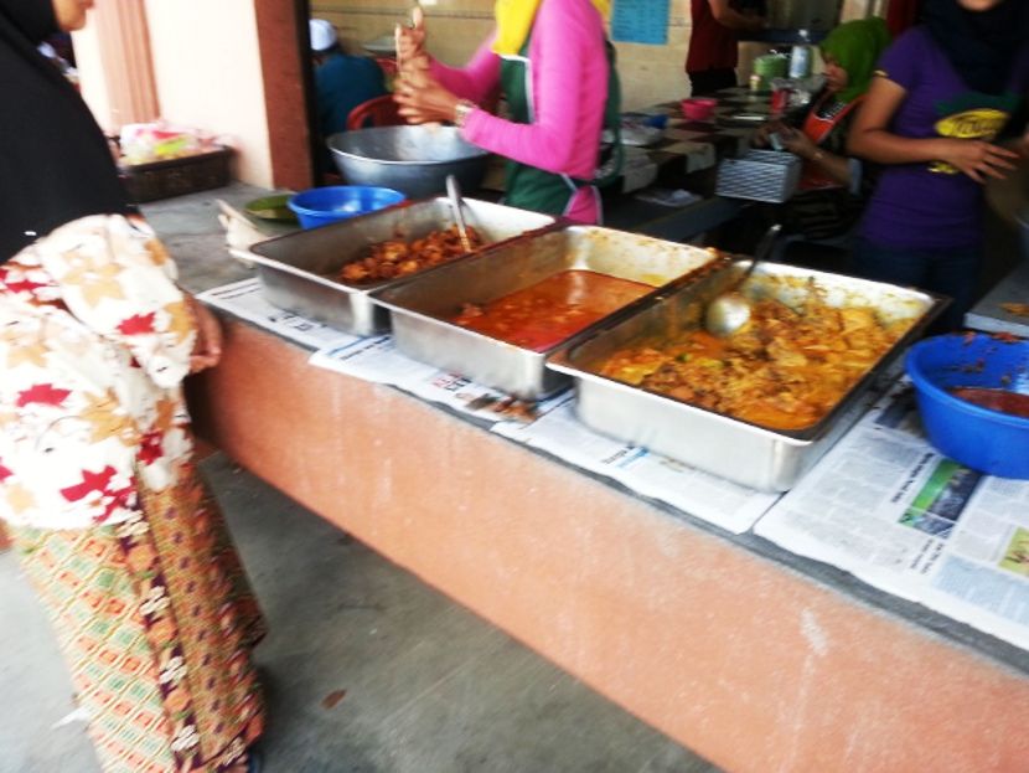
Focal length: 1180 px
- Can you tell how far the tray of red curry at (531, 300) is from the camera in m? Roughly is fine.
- ~2.0 m
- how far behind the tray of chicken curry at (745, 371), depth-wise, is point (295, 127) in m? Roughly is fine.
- ~1.2 m
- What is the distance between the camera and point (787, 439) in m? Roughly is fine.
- ~1.4 m
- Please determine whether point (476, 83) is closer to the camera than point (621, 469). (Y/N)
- N
